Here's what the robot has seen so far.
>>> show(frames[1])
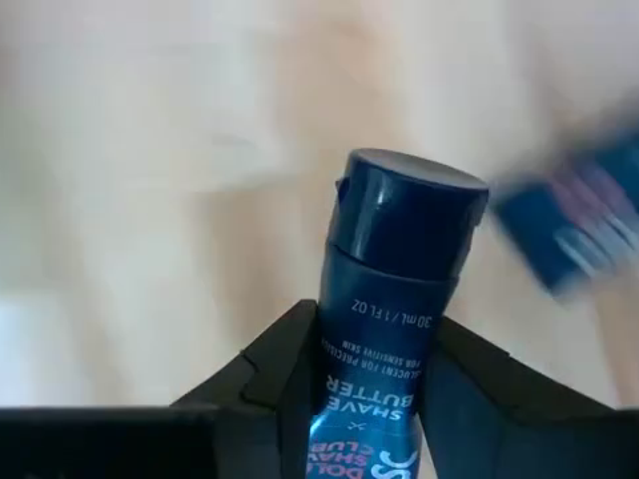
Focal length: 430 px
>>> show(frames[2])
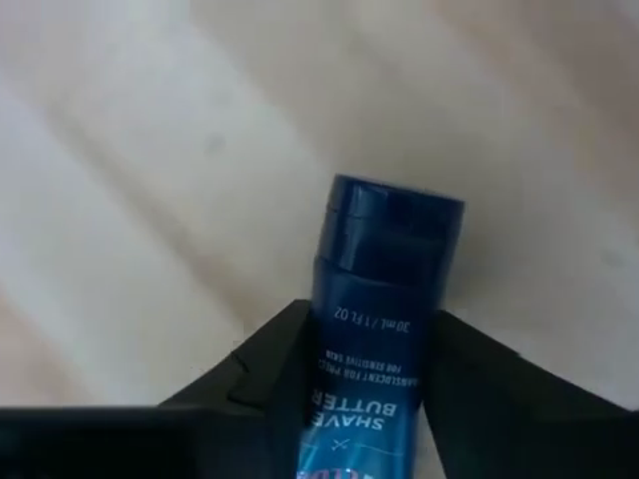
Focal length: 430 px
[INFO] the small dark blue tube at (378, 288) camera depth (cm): 8.7
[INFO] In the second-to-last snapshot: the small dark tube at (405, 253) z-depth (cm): 7.6
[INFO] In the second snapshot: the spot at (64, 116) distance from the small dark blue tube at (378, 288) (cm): 9.7
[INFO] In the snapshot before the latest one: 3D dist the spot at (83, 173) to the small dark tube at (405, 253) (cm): 16.0
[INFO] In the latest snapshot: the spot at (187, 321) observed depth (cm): 11.7
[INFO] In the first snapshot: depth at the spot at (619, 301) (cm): 17.4
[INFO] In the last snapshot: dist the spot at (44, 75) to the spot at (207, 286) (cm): 7.3
